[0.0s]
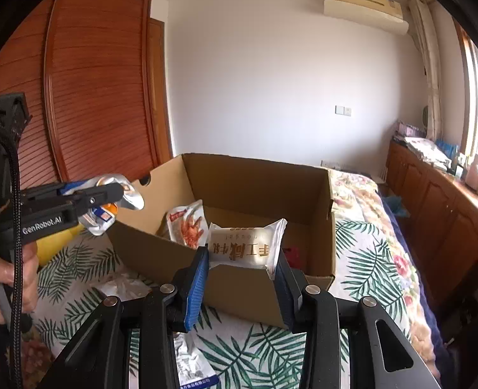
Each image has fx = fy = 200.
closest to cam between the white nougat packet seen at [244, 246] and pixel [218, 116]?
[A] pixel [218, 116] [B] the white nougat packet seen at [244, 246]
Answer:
[B] the white nougat packet seen at [244, 246]
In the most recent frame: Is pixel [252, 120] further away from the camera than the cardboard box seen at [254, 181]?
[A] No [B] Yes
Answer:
[B] Yes
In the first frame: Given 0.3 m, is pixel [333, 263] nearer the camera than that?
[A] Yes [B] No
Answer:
[A] Yes
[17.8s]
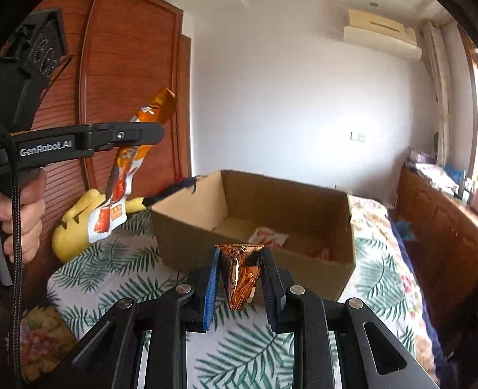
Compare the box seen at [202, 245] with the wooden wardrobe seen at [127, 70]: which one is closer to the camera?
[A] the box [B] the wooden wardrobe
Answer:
[A] the box
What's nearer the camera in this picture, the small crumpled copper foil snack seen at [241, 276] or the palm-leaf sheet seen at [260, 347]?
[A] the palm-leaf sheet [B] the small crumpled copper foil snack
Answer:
[B] the small crumpled copper foil snack
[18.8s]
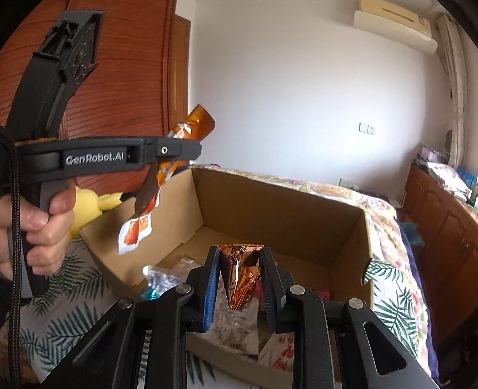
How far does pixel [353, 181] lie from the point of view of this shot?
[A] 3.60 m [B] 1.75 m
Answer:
[B] 1.75 m
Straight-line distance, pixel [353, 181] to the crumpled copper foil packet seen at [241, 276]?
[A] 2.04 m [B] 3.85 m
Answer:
[A] 2.04 m
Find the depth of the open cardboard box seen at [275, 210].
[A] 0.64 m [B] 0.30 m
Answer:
[B] 0.30 m
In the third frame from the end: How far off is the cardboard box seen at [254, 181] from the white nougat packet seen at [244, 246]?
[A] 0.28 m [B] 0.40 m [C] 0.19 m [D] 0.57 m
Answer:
[A] 0.28 m
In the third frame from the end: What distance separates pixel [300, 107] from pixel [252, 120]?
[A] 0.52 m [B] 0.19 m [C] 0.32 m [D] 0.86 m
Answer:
[A] 0.52 m
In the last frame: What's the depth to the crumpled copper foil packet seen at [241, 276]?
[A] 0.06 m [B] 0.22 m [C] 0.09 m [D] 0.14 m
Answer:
[C] 0.09 m
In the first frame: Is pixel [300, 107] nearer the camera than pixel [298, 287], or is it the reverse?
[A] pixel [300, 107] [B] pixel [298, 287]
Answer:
[B] pixel [298, 287]
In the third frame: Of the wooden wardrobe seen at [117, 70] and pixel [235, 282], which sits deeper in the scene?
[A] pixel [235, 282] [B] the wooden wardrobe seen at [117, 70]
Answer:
[B] the wooden wardrobe seen at [117, 70]
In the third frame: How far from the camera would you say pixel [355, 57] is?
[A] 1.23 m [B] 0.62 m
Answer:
[A] 1.23 m
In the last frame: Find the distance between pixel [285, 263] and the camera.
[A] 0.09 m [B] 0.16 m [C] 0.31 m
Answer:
[C] 0.31 m
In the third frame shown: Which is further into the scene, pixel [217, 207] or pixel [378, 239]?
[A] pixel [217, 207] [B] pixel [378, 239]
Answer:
[B] pixel [378, 239]
